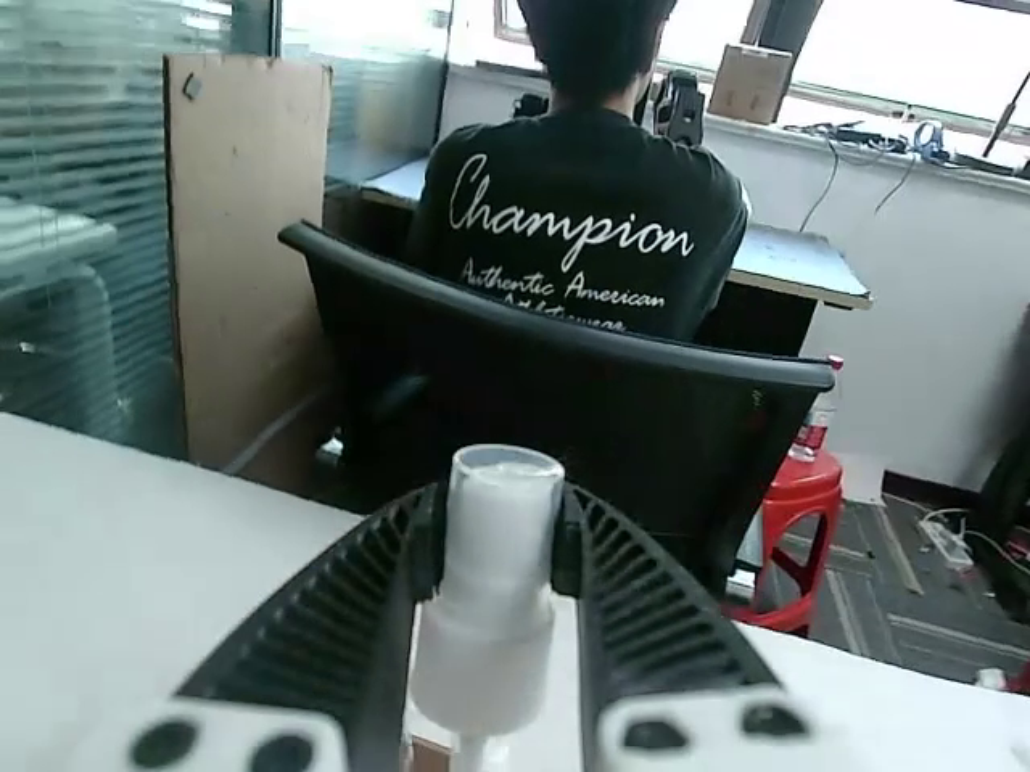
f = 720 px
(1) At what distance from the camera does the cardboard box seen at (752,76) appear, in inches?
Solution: 73.9 inches
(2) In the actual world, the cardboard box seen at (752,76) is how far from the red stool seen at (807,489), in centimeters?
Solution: 110.6 centimeters
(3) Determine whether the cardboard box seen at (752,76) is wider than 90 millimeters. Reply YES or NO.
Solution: YES
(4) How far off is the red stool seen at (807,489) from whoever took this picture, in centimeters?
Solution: 140.4 centimeters
